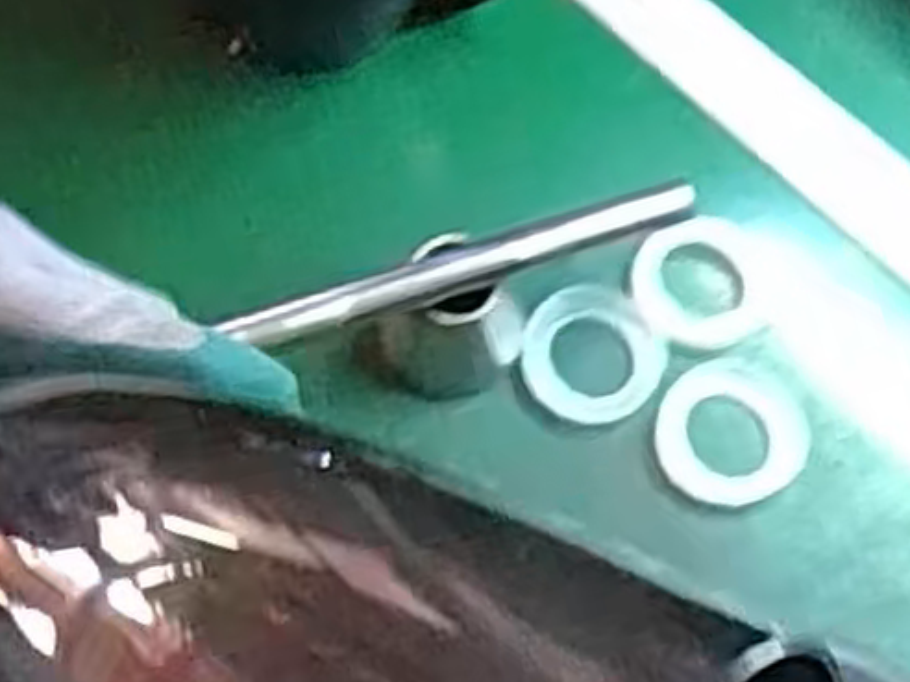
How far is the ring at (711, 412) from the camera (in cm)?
57.1
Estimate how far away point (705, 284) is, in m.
0.589
